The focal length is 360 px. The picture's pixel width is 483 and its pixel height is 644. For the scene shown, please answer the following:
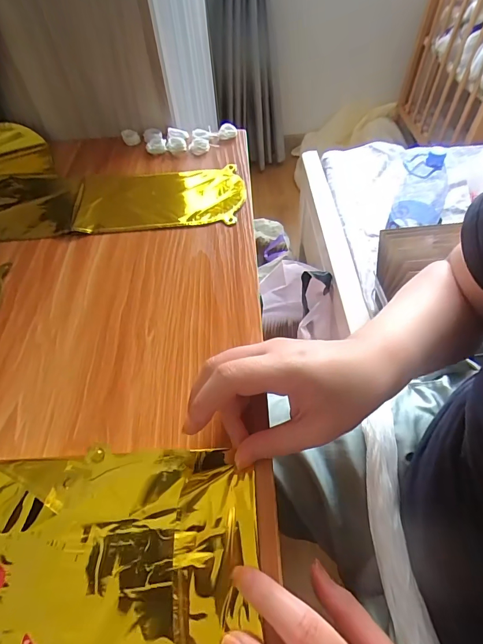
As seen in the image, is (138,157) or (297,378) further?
(138,157)

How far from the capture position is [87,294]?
0.362 meters

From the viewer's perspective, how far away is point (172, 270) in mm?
373

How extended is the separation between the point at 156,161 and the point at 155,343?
315mm

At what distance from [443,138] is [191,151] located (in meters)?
1.297

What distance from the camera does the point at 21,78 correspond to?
49.7 centimetres

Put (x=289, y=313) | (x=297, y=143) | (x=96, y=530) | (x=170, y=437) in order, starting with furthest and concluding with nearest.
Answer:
1. (x=297, y=143)
2. (x=289, y=313)
3. (x=170, y=437)
4. (x=96, y=530)

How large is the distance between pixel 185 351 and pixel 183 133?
38.1 centimetres

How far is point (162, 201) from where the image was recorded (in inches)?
17.49

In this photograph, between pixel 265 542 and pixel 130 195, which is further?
pixel 130 195

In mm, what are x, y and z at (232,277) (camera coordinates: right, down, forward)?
(-9, -45, 363)

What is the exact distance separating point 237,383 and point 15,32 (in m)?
0.544

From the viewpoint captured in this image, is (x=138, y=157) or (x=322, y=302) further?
(x=322, y=302)

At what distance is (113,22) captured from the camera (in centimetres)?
45.8

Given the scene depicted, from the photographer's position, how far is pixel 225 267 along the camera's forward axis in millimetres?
372

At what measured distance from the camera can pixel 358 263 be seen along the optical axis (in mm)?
811

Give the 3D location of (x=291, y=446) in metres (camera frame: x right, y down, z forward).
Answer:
(0.033, 0.081, 0.236)

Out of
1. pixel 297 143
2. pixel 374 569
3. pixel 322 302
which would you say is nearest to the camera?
pixel 374 569

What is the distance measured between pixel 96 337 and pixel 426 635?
414mm

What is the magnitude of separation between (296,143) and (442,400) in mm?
1791

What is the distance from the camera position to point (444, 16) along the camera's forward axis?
1.230 m

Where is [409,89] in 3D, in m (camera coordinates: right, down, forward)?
(0.720, -0.995, 1.545)

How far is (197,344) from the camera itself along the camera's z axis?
316 millimetres
